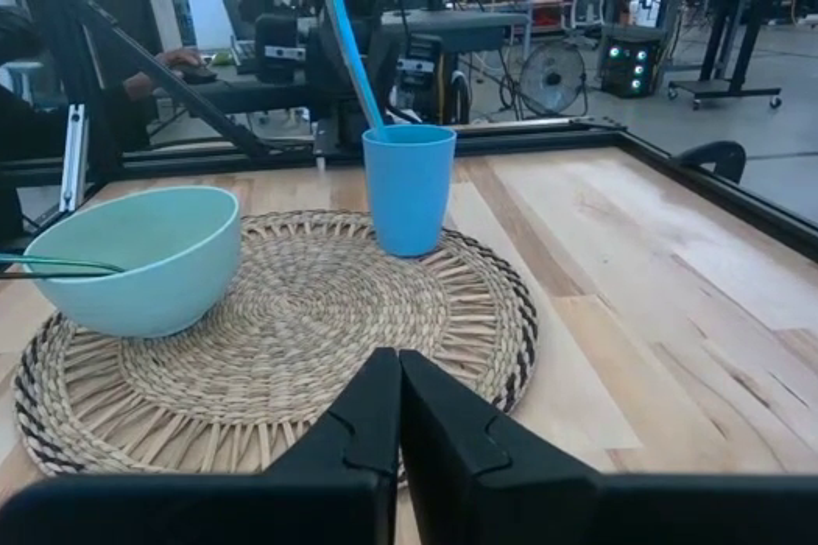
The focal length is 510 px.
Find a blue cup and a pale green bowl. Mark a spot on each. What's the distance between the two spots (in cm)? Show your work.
Blue cup: at (409, 158), depth ~ 40.3 cm
Pale green bowl: at (164, 232), depth ~ 43.0 cm
Gap across the image ~ 21.4 cm
Depth gap = 43.0 - 40.3 = 2.7 cm
Total distance = sqrt(gap across the image**2 + depth gap**2) = sqrt(21.4**2 + 2.7**2) = 21.6 cm
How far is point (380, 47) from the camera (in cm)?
48.6
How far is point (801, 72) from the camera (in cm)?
507.5
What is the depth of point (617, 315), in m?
0.369
